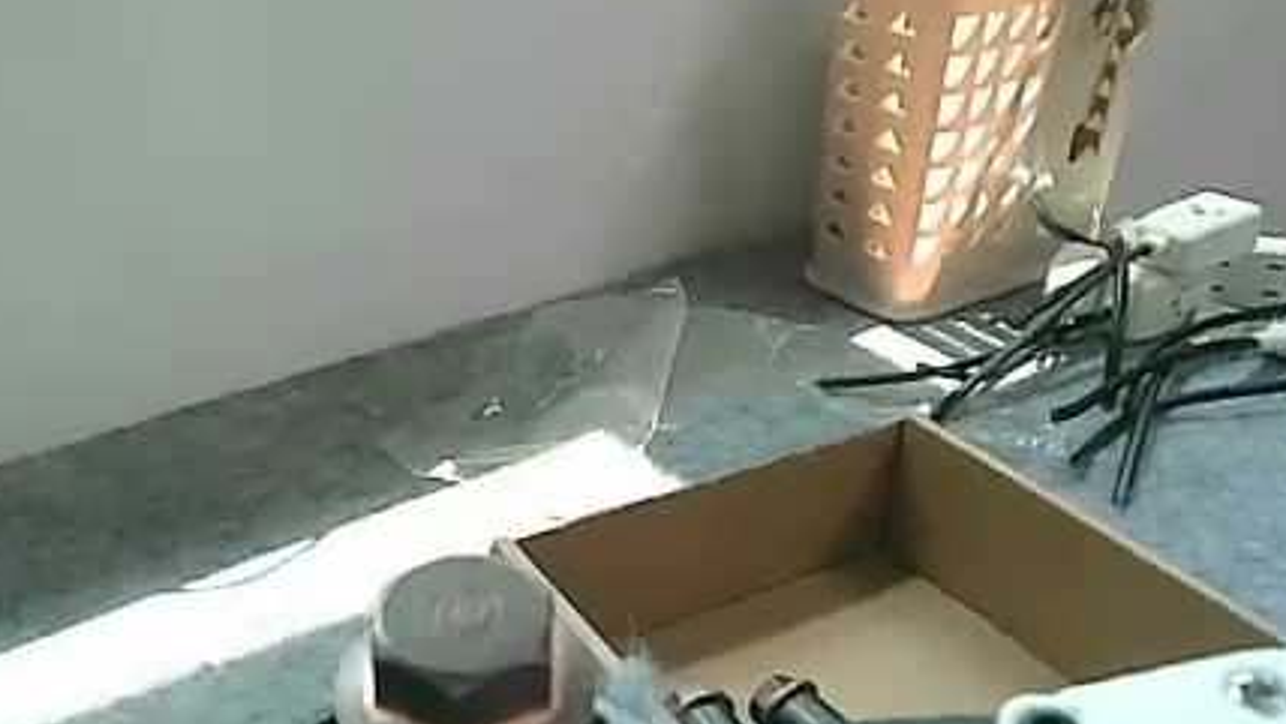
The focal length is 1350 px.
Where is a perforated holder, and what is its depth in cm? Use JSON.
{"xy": [944, 34], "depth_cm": 53.8}
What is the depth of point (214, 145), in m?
0.50
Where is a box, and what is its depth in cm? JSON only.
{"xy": [884, 566], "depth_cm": 44.2}
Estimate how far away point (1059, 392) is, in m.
0.54
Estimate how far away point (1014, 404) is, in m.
0.54
